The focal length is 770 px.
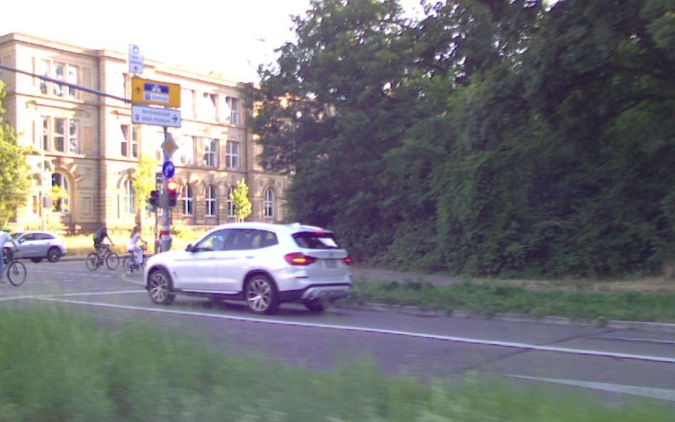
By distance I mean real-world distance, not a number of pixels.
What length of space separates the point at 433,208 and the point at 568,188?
4.05 m

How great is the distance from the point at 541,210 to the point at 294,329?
15607 mm

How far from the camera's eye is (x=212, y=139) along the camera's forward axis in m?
75.7

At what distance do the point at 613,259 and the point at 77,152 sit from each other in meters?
49.6

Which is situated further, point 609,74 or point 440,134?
point 440,134

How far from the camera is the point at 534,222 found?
75.0ft

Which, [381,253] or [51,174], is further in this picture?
[51,174]

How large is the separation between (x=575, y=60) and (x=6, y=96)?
50.5 metres

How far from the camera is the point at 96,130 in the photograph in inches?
2496

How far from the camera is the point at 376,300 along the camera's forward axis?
53.1 feet

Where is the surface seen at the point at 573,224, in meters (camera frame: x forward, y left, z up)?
(22.72, -6.42, -0.38)

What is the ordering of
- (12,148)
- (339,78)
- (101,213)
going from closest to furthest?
1. (339,78)
2. (12,148)
3. (101,213)

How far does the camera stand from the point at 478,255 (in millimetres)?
22668

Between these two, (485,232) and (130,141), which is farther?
(130,141)

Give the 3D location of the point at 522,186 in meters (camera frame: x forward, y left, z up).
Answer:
(22.71, -5.06, 0.66)

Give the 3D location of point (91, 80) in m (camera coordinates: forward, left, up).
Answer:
(63.20, 20.70, 10.70)

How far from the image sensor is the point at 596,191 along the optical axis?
27.8 meters

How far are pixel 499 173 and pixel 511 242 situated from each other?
6.22 ft

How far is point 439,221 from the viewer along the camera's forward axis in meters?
25.7

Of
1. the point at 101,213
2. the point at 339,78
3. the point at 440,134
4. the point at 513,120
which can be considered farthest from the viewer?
the point at 101,213

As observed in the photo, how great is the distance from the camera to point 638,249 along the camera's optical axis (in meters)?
22.0

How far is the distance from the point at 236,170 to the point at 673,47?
63.7 meters

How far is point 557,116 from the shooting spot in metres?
21.0
